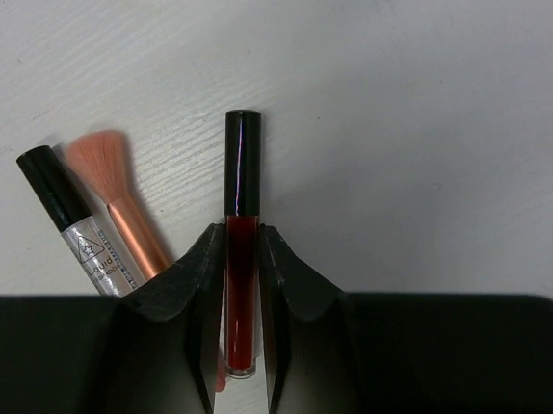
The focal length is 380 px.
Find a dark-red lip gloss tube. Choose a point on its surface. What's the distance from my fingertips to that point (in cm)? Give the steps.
Where the fingertips would meet: pixel (241, 234), depth ≈ 14.9 cm
Dark-red lip gloss tube: pixel (243, 124), depth ≈ 13.6 cm
Forward = object depth - fingertip depth = 13.6 - 14.9 = -1.3 cm
Right of the fingertips ≈ 0.1 cm
Down from the fingertips ≈ -4.1 cm
Straight-line distance = sqrt(forward^2 + right^2 + down^2) = sqrt((-1.3)^2 + 0.1^2 + (-4.1)^2) = 4.3 cm
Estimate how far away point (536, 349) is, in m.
0.030
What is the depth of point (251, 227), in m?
0.140
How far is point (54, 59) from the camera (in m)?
0.153
